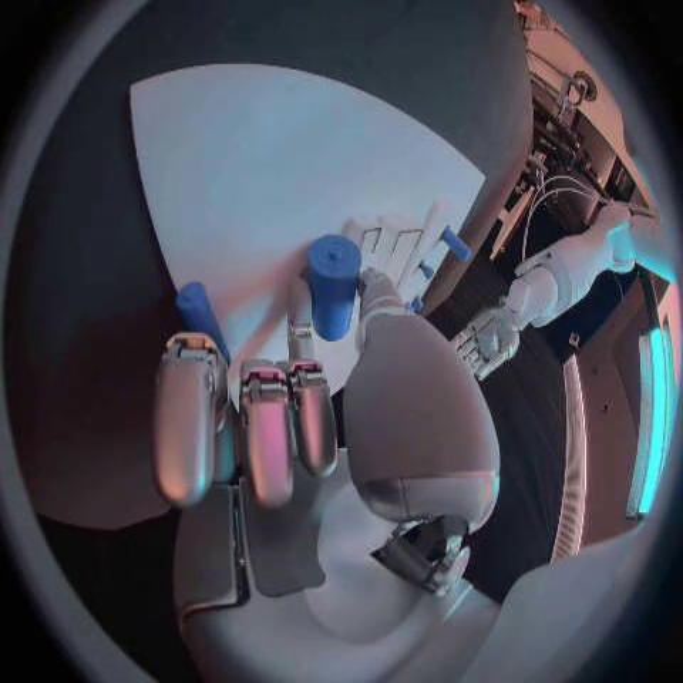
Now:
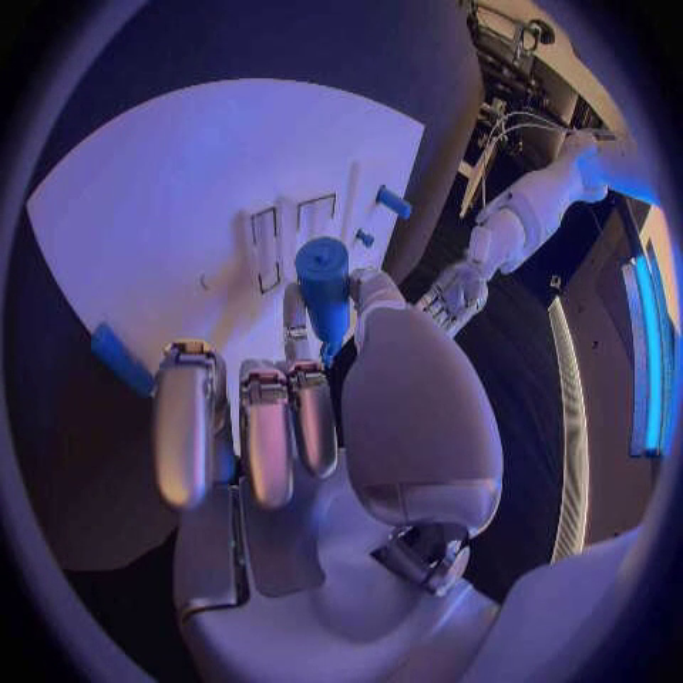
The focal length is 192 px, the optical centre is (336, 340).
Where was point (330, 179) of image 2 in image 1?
[416, 213]
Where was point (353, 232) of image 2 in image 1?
[417, 262]
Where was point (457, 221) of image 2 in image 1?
[489, 263]
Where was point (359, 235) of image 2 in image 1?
[421, 266]
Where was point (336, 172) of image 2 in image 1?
[421, 208]
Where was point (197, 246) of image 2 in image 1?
[308, 240]
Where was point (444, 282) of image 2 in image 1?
[479, 324]
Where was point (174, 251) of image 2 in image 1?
[288, 236]
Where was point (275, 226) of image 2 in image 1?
[374, 247]
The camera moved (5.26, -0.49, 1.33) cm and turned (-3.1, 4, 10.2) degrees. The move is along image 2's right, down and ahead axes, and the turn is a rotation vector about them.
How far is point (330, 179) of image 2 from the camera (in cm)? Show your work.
Same point in image 1: (416, 213)
Lens distortion: too large to triangulate
Depth ≈ 14.9 cm
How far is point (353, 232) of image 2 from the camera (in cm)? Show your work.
Same point in image 1: (417, 262)
Lens distortion: too large to triangulate
Depth ≈ 21.6 cm
